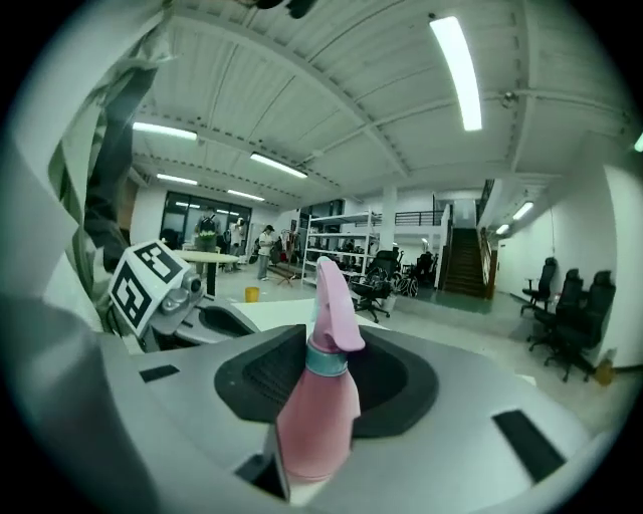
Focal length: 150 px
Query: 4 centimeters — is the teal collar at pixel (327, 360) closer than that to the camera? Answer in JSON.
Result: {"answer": false}
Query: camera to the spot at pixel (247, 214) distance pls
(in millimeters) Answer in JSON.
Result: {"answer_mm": 4868}
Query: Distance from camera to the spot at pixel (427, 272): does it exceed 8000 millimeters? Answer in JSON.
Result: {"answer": false}
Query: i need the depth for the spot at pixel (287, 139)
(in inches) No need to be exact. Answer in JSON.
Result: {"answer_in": 90}
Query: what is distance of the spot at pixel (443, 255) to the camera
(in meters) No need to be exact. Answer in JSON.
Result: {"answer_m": 3.55}
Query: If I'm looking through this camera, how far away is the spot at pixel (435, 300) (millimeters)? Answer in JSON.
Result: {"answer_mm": 2561}
